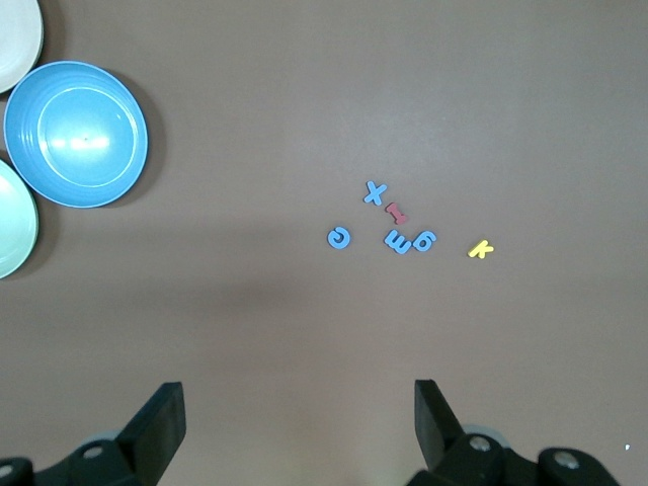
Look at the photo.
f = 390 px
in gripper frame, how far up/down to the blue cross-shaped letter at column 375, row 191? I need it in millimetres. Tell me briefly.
Move the gripper 89 millimetres up.
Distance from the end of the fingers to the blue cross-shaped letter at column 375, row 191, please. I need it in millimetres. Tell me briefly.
Close to 442 millimetres.
